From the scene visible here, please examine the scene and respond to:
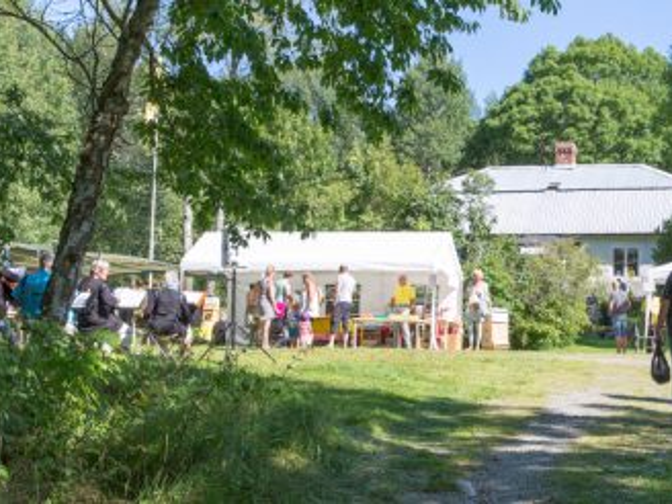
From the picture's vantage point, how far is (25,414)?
19.7ft

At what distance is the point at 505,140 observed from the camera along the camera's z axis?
67100 millimetres

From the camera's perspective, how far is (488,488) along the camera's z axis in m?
6.90

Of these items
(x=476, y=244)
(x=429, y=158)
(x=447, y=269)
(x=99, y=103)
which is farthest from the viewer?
(x=429, y=158)

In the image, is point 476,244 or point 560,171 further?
point 560,171

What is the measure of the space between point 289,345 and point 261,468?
1764 centimetres

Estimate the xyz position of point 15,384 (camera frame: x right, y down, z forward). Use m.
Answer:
(-1.42, 0.59, 5.79)

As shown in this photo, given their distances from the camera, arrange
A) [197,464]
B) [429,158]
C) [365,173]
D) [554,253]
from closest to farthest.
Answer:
1. [197,464]
2. [554,253]
3. [365,173]
4. [429,158]

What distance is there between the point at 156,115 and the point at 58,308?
2.10 m

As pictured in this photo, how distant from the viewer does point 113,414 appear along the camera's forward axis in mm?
6747

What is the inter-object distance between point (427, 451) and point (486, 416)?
6.04ft

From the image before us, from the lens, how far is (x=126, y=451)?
21.4 ft

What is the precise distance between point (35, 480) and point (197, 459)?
93 centimetres

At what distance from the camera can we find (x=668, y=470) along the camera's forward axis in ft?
23.6

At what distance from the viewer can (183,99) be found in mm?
9156

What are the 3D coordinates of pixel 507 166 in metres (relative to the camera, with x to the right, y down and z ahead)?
(8.63, -4.30, 63.15)

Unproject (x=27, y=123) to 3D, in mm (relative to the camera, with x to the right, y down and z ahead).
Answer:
(-1938, -811, 8236)

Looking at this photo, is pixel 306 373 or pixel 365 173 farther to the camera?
pixel 365 173

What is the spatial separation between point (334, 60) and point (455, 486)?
3.64 meters

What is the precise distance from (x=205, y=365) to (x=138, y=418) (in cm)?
103

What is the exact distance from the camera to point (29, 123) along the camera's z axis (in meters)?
8.25

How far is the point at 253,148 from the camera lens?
9.22m
